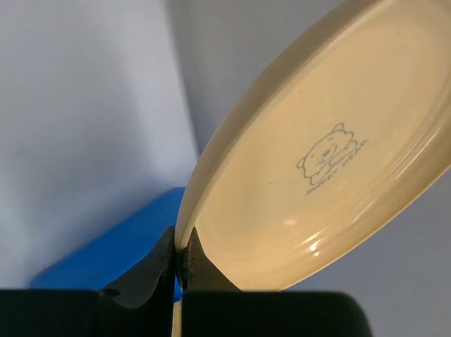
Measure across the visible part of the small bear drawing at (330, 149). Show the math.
Actual size ≈ 3.2 cm
Edge pixels: (304, 174), (351, 131)
Apparent size = sqrt((351 - 304)^2 + (174 - 131)^2) = 64 px
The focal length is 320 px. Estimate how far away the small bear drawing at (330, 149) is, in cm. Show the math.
Distance from the camera = focal length * actual size / apparent size = 320 * 3.2 / 64 = 16.0 cm
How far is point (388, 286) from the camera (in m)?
0.492
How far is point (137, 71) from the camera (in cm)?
48.1
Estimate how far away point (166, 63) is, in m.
0.519
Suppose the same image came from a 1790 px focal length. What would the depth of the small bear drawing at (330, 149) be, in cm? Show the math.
Distance from the camera = focal length * actual size / apparent size = 1790 * 3.2 / 64 = 89.5 cm
